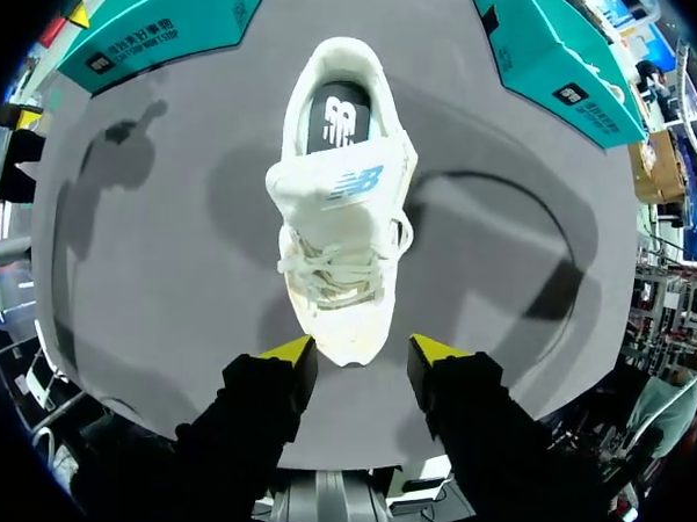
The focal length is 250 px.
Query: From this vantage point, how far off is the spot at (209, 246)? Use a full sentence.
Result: Relative to the camera, the spot at (209, 246) sits at a depth of 24.4 cm.
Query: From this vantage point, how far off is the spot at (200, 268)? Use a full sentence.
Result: Relative to the camera, the spot at (200, 268) sits at a depth of 24.5 cm.
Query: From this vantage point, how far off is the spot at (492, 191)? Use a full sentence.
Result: Relative to the camera, the spot at (492, 191) sits at a depth of 26.7 cm.
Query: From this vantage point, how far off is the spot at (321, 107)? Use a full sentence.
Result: Relative to the camera, the spot at (321, 107) sits at a depth of 19.9 cm.
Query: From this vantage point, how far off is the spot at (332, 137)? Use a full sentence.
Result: Relative to the camera, the spot at (332, 137) sits at a depth of 20.7 cm.
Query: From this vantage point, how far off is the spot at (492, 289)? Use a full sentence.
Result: Relative to the camera, the spot at (492, 289) sits at a depth of 27.8 cm.
